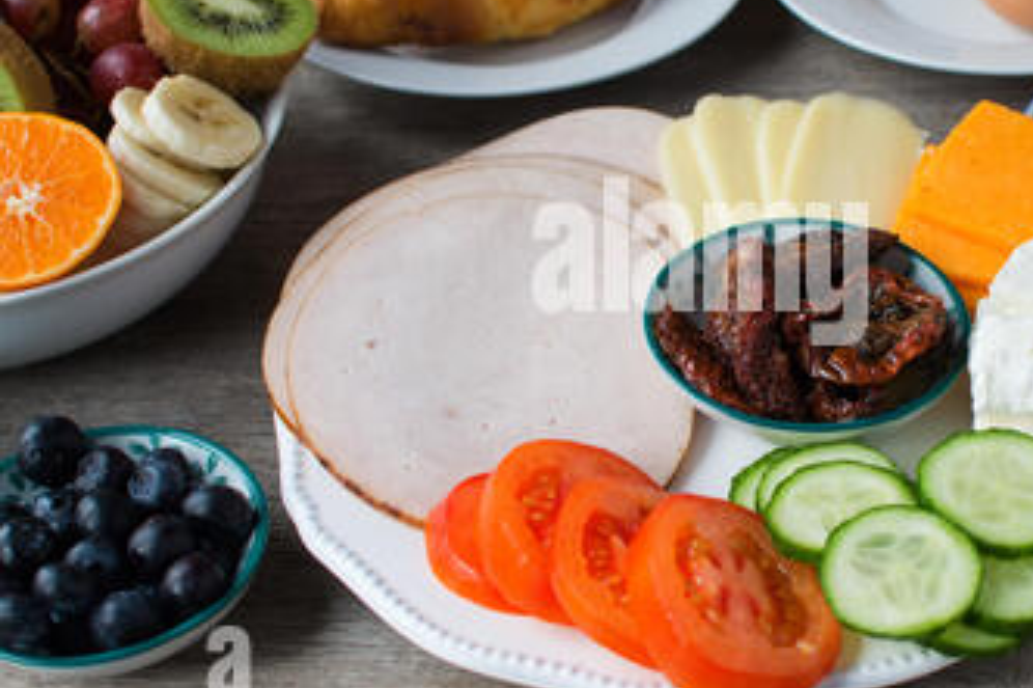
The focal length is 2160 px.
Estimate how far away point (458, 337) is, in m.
0.694
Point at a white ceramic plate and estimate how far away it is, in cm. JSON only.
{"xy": [570, 652], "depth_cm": 61.1}
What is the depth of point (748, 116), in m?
0.755
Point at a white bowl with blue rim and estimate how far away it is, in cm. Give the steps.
Pixel: (791, 428)
Edge pixels: (648, 303), (966, 359)
Apparent span = √((966 - 648)² + (359 - 303)²) = 323 px
Actual span ≈ 10.3 cm
Depth = focal length × actual span / apparent span = 2160 × 10.3 / 323 = 68.9 cm
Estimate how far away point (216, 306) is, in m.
0.737
